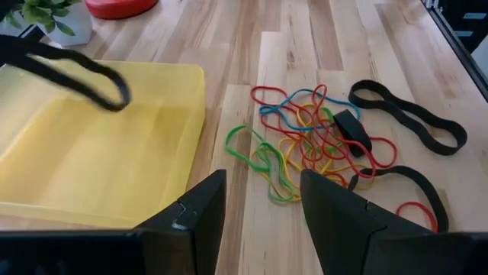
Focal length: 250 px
The gripper is, relative to the yellow bin located at (95, 163) in this image, on the right.
Sliding the yellow bin located at (95, 163) over to the small potted plant located at (62, 17) would move it in the image in this vertical direction: up.
to line up with the gripper, the small potted plant located at (62, 17) should go in the frame to the right.
